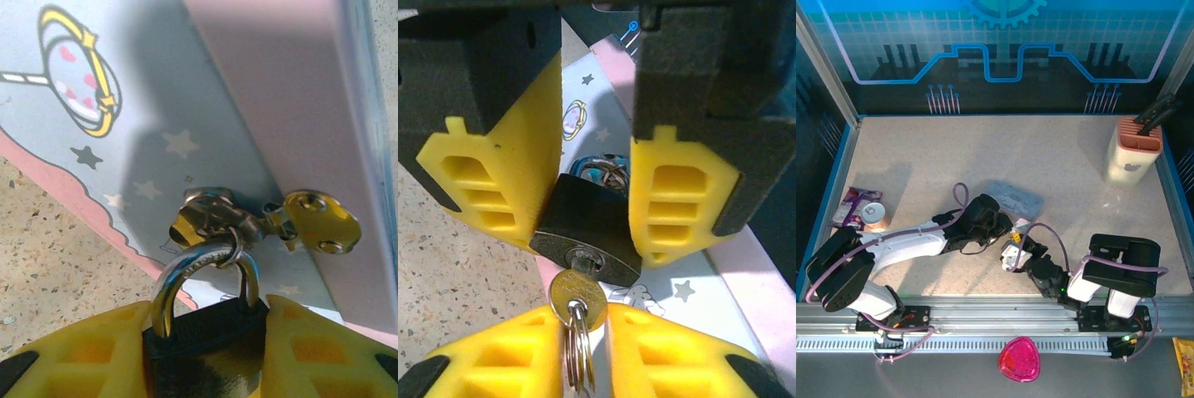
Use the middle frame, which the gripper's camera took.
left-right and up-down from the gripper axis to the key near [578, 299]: 0.002 m to the left, then 0.011 m up
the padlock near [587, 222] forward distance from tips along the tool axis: 0.014 m
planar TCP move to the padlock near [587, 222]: 0.001 m to the right, then 0.023 m up
